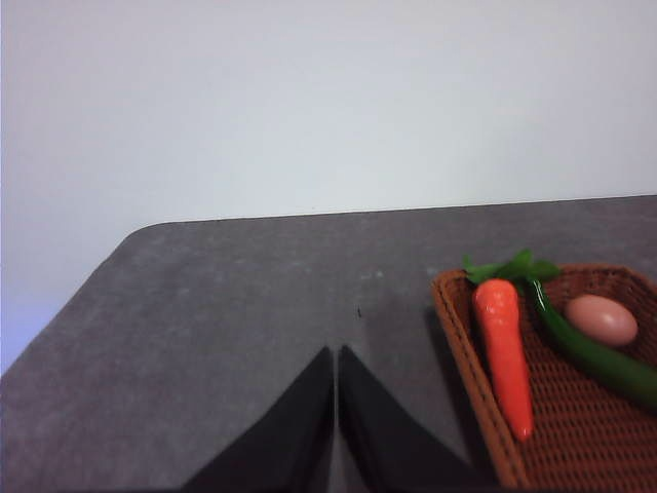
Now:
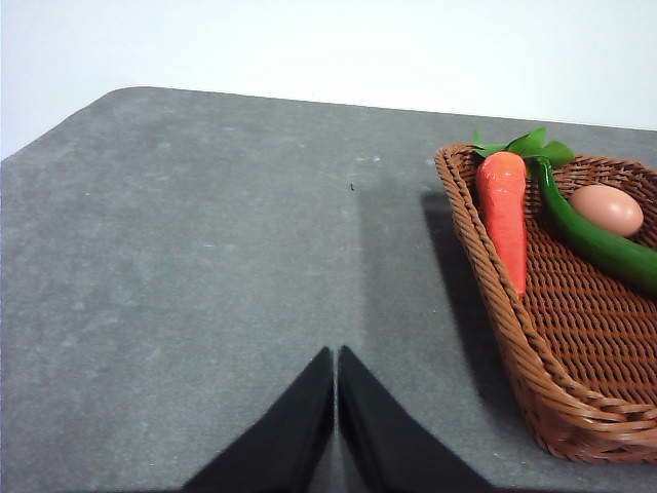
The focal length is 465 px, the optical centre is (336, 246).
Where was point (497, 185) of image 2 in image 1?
[492, 316]
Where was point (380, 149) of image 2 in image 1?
[382, 262]
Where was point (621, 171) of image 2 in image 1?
[610, 275]
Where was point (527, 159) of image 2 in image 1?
[517, 279]
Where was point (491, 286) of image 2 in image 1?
[494, 453]
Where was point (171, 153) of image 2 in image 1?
[190, 299]
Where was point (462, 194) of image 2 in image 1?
[459, 337]
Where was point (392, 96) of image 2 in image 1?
[387, 199]
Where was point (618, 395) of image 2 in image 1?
out of view
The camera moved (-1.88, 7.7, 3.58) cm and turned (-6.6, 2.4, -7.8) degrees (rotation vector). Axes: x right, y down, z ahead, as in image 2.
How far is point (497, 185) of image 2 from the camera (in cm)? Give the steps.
Match in image 1: (492, 316)
Lens distortion: small
With the camera's turn undone = (492, 316) rotated by (6.6, -2.4, 7.8) degrees = (462, 280)
Disparity in y = 280 - 185 = 95 px
Pixels from centre = 280 - 246 = 34 px
Depth = (focal length · move down - pixels from centre · move ahead) / disparity = (465 · 7.7 - 34 · 3.58) / 95 = (3580.5 - 121.72) / 95 = 3458.78 / 95 = 36.4 cm
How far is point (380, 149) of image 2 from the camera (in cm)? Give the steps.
Match in image 1: (382, 262)
Lens distortion: small
With the camera's turn undone = (382, 262) rotated by (6.6, -2.4, 7.8) degrees = (364, 213)
Disparity in y = 213 - 149 = 64 px
Pixels from centre = 213 - 246 = -33 px
Depth = (focal length · move down - pixels from centre · move ahead) / disparity = (465 · 7.7 - (-33) · 3.58) / 64 = (3580.5 - (-118.14)) / 64 = 3698.64 / 64 = 57.8 cm
